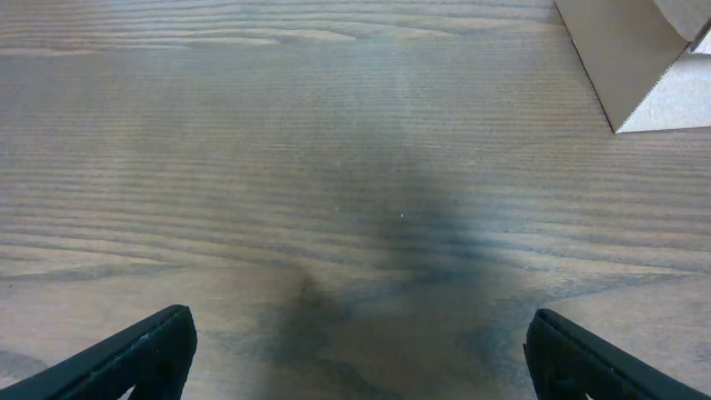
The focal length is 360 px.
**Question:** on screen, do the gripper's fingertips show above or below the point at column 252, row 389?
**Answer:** above

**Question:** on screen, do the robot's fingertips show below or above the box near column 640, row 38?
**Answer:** below

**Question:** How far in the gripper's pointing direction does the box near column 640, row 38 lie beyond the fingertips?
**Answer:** 5.9 inches

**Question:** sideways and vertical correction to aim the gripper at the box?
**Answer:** 6.3 inches right, 2.6 inches up

